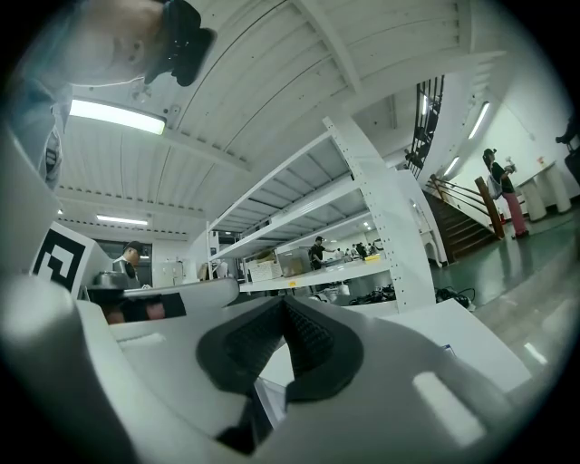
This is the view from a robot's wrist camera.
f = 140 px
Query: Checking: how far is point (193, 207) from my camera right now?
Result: 287.7 centimetres.
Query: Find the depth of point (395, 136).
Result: 395.0 centimetres.
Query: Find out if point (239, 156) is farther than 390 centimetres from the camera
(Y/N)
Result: N.
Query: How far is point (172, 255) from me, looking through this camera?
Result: 343.6 centimetres.
